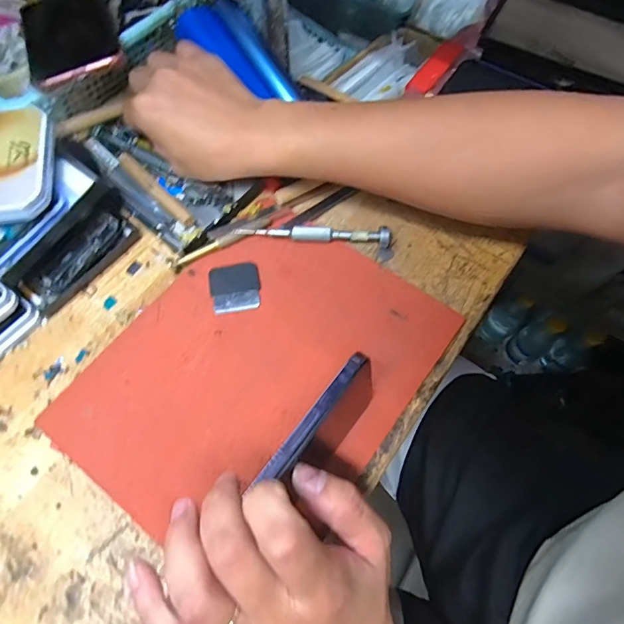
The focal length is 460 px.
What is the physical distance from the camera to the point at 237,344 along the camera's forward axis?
0.345 meters

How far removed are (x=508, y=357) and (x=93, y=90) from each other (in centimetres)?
84.3

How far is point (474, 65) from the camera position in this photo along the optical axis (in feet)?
1.609

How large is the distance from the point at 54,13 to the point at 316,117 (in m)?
0.383

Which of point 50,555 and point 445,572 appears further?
point 445,572

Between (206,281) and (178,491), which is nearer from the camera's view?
(178,491)

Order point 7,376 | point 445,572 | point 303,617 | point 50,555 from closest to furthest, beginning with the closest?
point 303,617 → point 50,555 → point 7,376 → point 445,572

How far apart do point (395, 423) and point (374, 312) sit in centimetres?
8.6

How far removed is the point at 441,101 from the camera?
1.000 feet

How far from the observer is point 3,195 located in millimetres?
318

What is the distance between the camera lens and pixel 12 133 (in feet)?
1.102

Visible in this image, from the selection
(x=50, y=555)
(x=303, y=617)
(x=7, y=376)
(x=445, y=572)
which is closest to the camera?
(x=303, y=617)

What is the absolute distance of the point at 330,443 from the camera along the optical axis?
31.3 centimetres

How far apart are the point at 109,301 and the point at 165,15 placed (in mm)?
263

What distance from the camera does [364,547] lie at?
238mm

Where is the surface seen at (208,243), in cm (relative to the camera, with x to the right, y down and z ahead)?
(-8.5, -5.6, 37.5)

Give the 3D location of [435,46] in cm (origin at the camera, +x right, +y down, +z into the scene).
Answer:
(16.4, -35.4, 60.9)

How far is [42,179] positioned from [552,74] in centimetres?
47.2

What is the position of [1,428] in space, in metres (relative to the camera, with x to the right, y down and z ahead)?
(-0.219, 0.082, 0.322)

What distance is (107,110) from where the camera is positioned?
1.319 feet

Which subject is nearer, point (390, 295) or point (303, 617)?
point (303, 617)

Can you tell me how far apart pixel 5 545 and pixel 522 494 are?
42.6 cm

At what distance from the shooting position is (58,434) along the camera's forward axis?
31.8 cm
